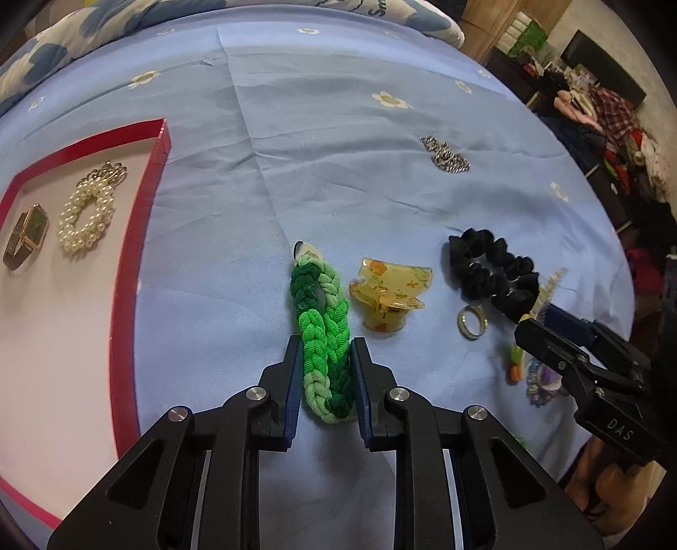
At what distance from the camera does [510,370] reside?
14.4 cm

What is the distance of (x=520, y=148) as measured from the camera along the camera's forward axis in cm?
31.9

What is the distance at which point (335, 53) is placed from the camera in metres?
0.302

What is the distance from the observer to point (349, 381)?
114 millimetres

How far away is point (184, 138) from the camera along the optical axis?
0.568 feet

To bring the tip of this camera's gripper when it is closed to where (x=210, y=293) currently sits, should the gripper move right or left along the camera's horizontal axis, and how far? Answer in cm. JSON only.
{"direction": "left", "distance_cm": 6.2}

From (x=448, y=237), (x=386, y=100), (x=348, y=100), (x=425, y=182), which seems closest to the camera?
(x=448, y=237)

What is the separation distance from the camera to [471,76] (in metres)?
0.457

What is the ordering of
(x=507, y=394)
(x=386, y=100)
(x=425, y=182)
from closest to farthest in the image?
(x=507, y=394) → (x=425, y=182) → (x=386, y=100)

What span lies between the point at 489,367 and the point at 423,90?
392mm

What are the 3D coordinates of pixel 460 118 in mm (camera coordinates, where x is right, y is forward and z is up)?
(196, 295, 236)

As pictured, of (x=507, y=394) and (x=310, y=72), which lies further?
(x=310, y=72)

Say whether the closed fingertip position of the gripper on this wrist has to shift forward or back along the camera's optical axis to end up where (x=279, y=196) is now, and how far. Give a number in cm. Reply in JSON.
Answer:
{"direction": "forward", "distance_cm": 3.7}

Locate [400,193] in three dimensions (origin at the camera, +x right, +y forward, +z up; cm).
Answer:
(5.8, 19.3, 6.7)

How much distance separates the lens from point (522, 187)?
24.2 centimetres

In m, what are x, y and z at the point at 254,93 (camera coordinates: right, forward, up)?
(-0.074, 0.211, 0.190)

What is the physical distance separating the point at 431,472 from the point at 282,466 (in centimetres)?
8.2

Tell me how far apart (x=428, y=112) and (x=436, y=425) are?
0.351 m

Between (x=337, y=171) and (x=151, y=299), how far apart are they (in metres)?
0.155

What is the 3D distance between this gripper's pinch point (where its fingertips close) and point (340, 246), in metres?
0.063

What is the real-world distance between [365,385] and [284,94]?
26.9 centimetres

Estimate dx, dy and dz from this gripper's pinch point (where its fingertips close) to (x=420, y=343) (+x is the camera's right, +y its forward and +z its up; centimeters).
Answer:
(5.5, 1.2, -0.3)

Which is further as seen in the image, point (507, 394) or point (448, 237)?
point (448, 237)

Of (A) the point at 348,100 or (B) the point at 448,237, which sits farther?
(A) the point at 348,100

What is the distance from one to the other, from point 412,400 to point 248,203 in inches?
5.73

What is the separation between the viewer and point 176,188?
154mm

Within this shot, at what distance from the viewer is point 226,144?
17.8 cm
